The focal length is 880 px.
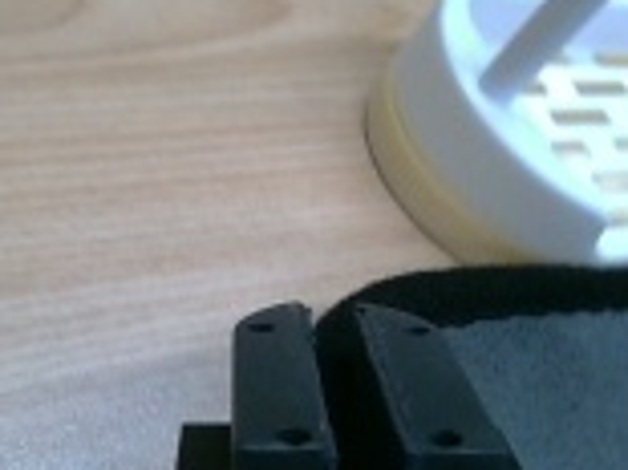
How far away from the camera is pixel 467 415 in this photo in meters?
0.081

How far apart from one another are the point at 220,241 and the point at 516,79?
0.059 metres

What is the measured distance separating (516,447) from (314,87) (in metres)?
0.088

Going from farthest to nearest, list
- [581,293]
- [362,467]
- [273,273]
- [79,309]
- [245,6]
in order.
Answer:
[245,6]
[581,293]
[273,273]
[79,309]
[362,467]

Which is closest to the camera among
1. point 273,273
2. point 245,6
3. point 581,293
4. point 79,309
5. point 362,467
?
point 362,467

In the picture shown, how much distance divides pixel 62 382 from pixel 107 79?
66 mm

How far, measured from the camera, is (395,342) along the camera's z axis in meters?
0.096

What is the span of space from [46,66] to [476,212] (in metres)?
0.082

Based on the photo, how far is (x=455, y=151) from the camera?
16.6 cm

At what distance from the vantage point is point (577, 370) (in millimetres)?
167

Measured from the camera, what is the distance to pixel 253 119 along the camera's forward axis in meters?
0.175

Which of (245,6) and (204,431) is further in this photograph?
(245,6)

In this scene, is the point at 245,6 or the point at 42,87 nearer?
the point at 42,87

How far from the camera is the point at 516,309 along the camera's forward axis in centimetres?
16.9

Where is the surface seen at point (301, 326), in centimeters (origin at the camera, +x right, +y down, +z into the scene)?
(-0.2, 1.1, 10.2)

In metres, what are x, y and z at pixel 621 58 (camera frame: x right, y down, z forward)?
(0.077, -0.044, 0.235)

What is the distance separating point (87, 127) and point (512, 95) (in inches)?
2.98

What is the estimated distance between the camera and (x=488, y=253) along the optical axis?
0.563 feet

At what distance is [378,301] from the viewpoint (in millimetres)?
149

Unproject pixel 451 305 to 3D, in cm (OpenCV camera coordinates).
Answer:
(2.4, 1.3, 16.0)

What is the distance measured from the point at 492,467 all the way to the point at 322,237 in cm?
9.1

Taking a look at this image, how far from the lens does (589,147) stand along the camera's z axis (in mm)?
201

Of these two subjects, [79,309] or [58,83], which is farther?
[58,83]
